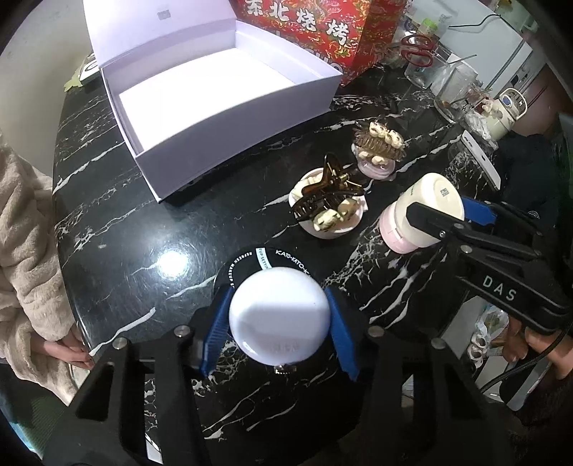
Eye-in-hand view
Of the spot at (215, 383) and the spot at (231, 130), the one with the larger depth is the spot at (231, 130).
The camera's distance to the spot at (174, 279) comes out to 15.2cm.
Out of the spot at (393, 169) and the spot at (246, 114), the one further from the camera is the spot at (393, 169).
